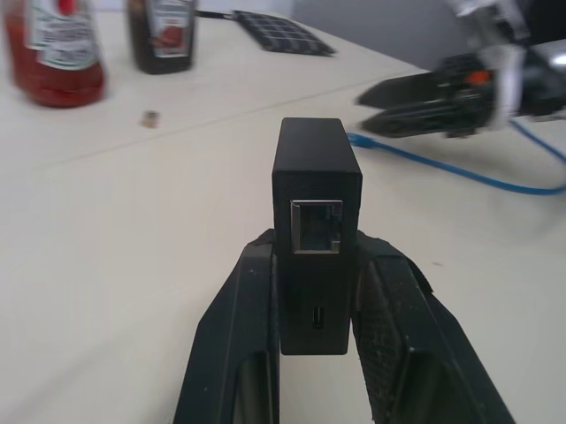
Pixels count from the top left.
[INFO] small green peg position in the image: No small green peg visible
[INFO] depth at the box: 3.0 inches
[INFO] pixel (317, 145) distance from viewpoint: 3.6 inches
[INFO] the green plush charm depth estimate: No green plush charm in view
